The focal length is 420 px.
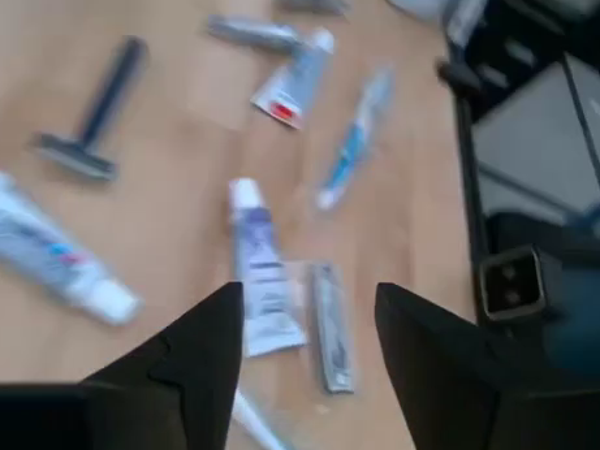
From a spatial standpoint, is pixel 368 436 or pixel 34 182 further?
pixel 368 436

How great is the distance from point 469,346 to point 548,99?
114.09 inches

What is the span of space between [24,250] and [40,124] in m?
0.085

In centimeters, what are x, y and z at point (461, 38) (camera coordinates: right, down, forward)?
(18.2, -21.2, 49.1)

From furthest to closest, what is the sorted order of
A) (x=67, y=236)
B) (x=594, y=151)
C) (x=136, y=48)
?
(x=594, y=151), (x=136, y=48), (x=67, y=236)

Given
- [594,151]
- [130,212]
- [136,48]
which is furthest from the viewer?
[594,151]

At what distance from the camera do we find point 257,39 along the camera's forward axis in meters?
0.338

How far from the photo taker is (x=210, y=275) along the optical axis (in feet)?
0.776

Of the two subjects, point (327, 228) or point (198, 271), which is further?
point (327, 228)

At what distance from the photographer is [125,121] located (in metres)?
0.255

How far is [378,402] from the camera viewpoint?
0.249m

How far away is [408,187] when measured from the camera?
1.128 ft

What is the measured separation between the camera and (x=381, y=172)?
0.339 m

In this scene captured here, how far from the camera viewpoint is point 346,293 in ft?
0.896

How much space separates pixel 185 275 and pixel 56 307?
0.065m

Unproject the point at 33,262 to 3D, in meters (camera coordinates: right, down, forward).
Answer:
(-0.122, 0.017, 0.184)

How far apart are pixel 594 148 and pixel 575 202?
1.791 feet

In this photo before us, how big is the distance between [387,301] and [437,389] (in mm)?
25

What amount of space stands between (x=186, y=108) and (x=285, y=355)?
17.3 cm

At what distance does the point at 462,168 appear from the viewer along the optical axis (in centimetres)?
38.9

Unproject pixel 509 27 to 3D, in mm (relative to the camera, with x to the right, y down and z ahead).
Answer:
(278, -262, 578)

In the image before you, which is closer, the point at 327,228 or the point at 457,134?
the point at 327,228

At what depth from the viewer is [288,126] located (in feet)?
1.032
